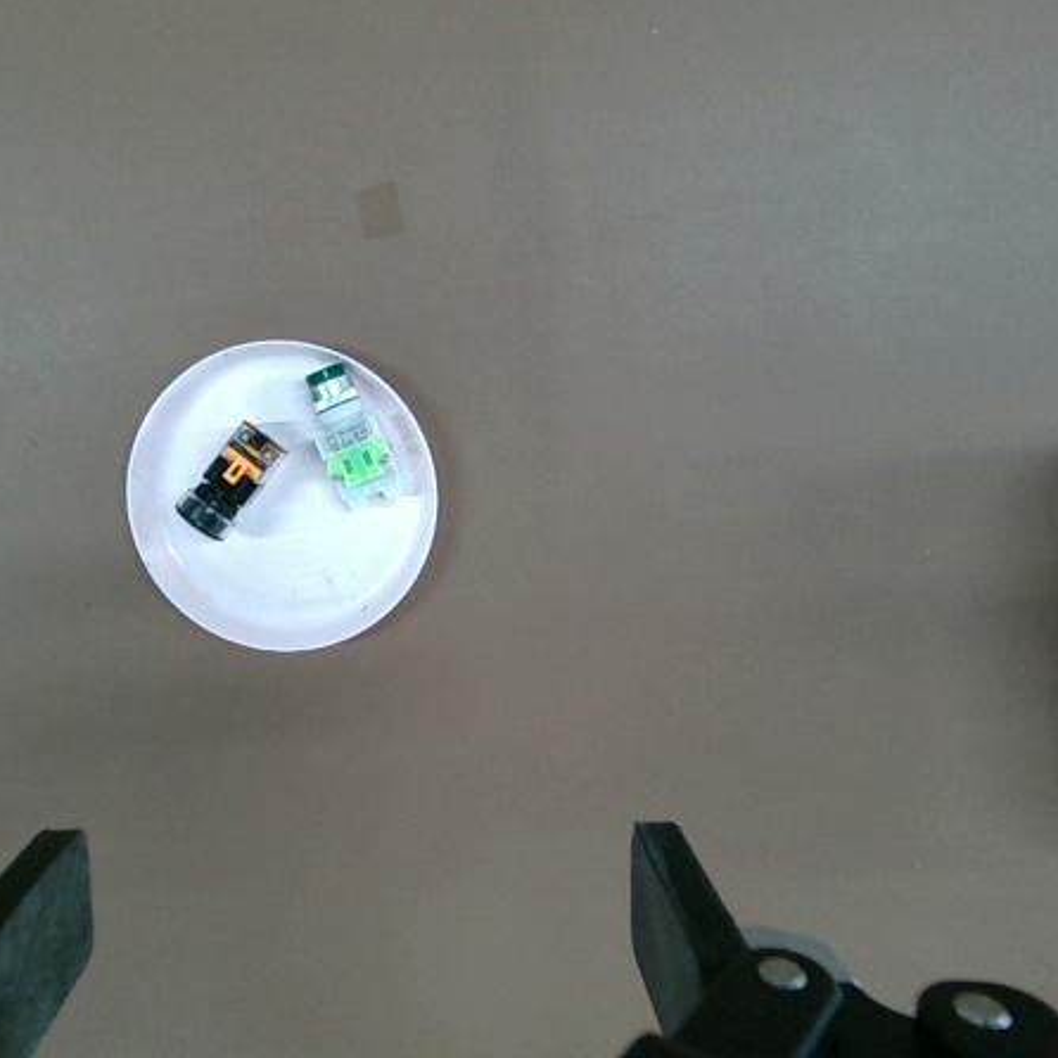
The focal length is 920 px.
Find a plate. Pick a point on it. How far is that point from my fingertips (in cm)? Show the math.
Where the fingertips would meet: pixel (367, 846), depth ≈ 16.4 cm
Plate: pixel (304, 572), depth ≈ 56.5 cm
Forward = object depth - fingertip depth = 56.5 - 16.4 = 40.1 cm
Right of the fingertips ≈ -6.3 cm
Down from the fingertips ≈ -1.7 cm
Straight-line distance = √(forward² + right² + down²) = √(40.1² + (-6.3)² + (-1.7)²) = 40.6 cm
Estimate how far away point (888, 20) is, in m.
0.503
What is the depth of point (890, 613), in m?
0.549
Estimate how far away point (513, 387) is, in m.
0.543
